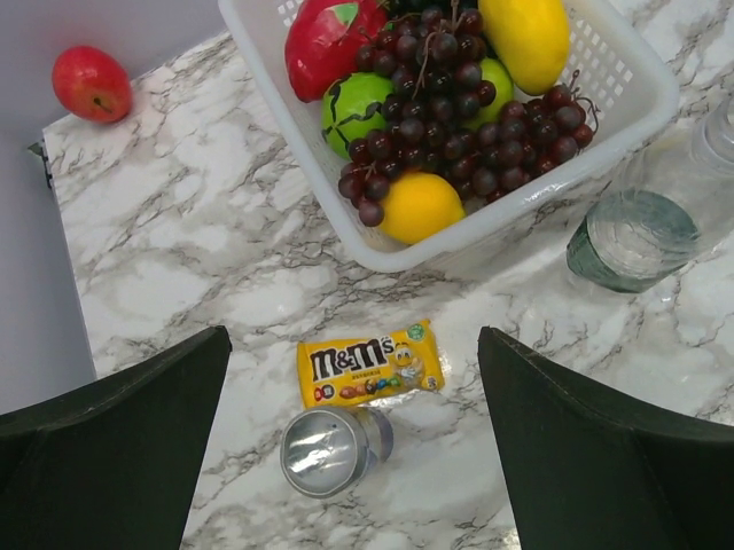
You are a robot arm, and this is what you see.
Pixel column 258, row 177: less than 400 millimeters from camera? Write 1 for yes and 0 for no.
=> 0
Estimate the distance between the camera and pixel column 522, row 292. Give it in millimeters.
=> Estimated at 396 millimeters.
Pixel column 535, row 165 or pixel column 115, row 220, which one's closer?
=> I'd say pixel column 535, row 165.
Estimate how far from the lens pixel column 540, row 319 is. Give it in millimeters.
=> 387 millimeters, roughly.
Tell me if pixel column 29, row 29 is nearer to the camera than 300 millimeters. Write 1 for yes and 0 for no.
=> 0
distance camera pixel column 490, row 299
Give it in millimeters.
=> Close to 400 millimeters.
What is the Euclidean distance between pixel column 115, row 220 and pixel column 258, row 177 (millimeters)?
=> Around 176 millimeters, point to point.
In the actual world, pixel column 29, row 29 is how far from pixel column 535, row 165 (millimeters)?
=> Roughly 538 millimeters.
